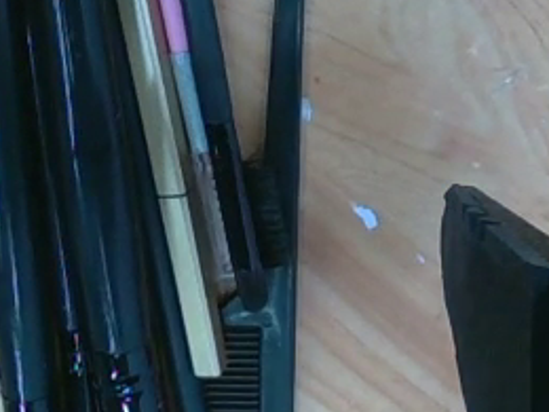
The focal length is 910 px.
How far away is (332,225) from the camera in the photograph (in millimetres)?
192

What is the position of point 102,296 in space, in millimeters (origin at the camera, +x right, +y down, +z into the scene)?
(-34, 18, 183)

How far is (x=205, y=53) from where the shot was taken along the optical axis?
0.170 metres

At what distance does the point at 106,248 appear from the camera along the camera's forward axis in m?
0.179

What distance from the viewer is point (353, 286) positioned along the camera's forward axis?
198 mm

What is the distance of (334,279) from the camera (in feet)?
0.645

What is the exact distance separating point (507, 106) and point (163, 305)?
0.266 feet

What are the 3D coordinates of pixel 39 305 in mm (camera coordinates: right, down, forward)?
(-47, 19, 184)

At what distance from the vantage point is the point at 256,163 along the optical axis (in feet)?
0.604

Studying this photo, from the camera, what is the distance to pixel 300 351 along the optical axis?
0.664 feet

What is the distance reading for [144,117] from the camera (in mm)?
175

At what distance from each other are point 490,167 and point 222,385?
7.3 centimetres

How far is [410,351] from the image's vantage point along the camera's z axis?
0.672 ft

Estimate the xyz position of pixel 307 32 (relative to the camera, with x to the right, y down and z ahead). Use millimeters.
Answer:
(6, -34, 176)
